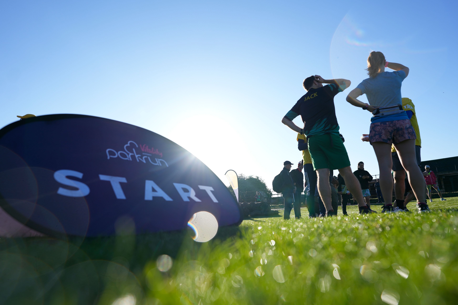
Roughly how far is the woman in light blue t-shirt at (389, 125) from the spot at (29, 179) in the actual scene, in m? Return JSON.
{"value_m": 3.04}
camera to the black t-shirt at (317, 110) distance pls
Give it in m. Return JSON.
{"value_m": 3.37}
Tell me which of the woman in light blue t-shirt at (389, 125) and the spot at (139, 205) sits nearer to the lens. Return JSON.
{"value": "spot at (139, 205)"}
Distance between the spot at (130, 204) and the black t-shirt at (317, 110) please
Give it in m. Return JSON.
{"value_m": 2.43}
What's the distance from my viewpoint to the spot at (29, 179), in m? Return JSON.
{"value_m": 1.60}
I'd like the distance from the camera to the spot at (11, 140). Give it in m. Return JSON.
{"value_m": 1.67}
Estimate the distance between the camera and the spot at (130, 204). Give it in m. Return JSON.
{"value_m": 1.82}
